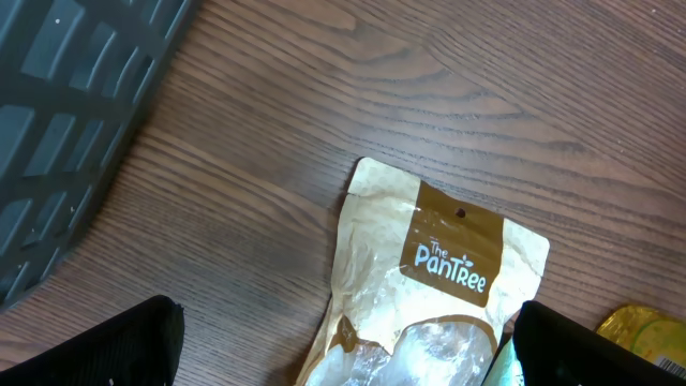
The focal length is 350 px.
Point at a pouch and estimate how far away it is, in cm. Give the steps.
Pixel: (450, 257)
Opposite edges: (333, 271), (509, 317)
Apparent size = √((509 - 333)² + (317 - 271)²) = 182 px
Physical size ≈ 12.4 cm
Depth = focal length × physical size / apparent size = 350 × 12.4 / 182 = 23.8 cm
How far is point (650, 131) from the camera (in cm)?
25.4
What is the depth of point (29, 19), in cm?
9.9
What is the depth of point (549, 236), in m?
0.254
